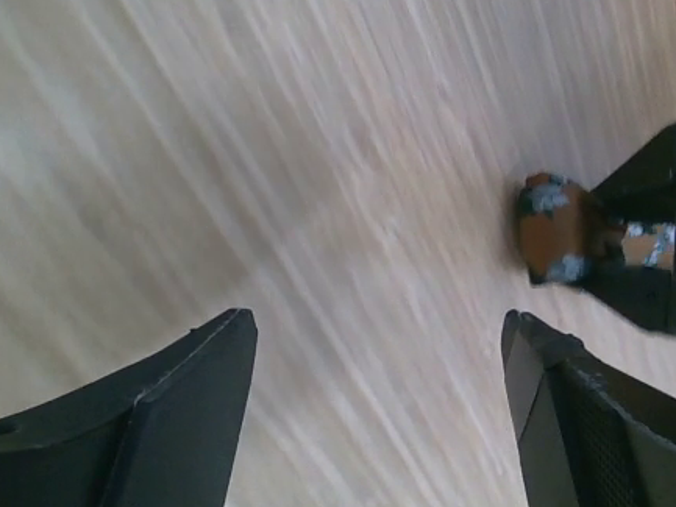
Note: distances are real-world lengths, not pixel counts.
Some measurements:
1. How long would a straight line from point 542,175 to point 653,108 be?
11.6 cm
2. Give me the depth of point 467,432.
25.8 cm
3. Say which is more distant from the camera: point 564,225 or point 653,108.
point 653,108
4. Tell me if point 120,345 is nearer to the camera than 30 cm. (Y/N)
Y
